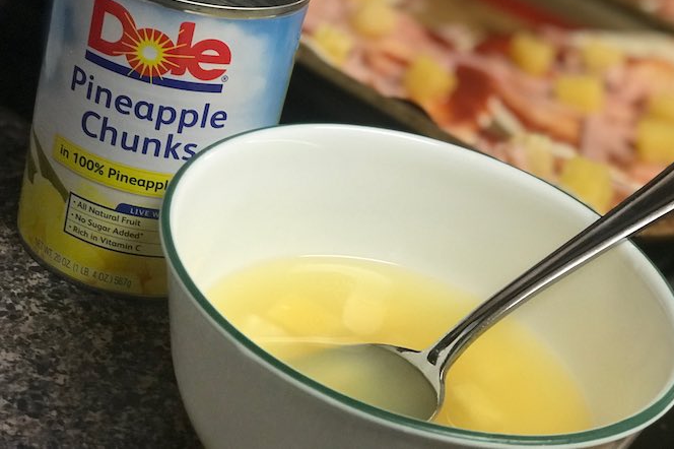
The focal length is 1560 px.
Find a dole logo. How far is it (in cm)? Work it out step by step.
Position in the image: (153, 48)
Opposite edges: (90, 28), (226, 70)
Size in the image = √((226 - 90)² + (70 - 28)²) = 142 px
Actual size ≈ 4.5 cm
Distance = focal length · actual size / size in the image = 1560 · 4.5 / 142 = 49.4 cm
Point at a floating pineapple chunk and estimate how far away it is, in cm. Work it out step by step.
Position in the image: (305, 316)
Opposite edges: (270, 308), (342, 326)
Size in the image = √((342 - 270)² + (326 - 308)²) = 74 px
Actual size ≈ 2.4 cm
Distance = focal length · actual size / size in the image = 1560 · 2.4 / 74 = 50.6 cm
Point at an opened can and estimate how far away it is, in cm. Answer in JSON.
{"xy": [149, 79], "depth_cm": 49.6}
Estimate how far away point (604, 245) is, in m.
0.482
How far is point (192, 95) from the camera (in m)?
0.501
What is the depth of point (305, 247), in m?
0.531
